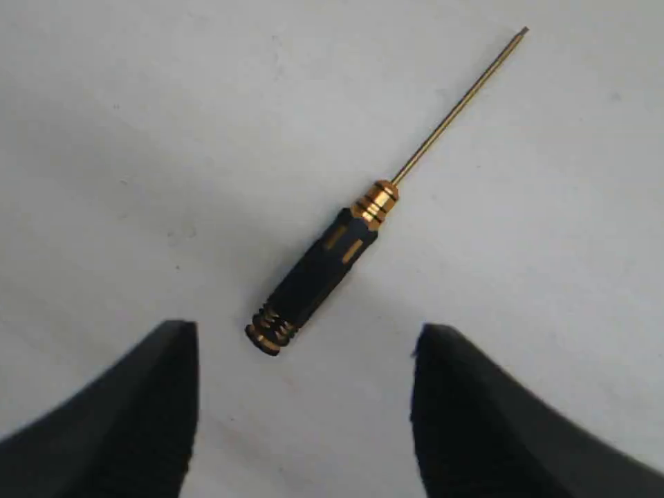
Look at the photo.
Q1. I want to know how far the screwdriver seen at (321,270) is from the camera. Answer in centimeters.
A1. 25.1 cm

Q2. I want to know how far the point at (658,396) is from the camera. Answer in centimeters.
A2. 26.8 cm

Q3. I want to know how far the point at (596,246) is from the camera. Answer in centimeters.
A3. 26.2 cm

Q4. I want to know how far the point at (224,451) is from the camera. Answer in centimeters.
A4. 27.0 cm

Q5. I want to know how far the point at (324,301) is from the camera. Answer in centimeters.
A5. 26.4 cm

Q6. I want to know how far the point at (319,286) is from the camera. Answer in centimeters.
A6. 25.2 cm

Q7. Check: the point at (337,199) nearer than 40 cm to camera? (Y/N)
A7. Y

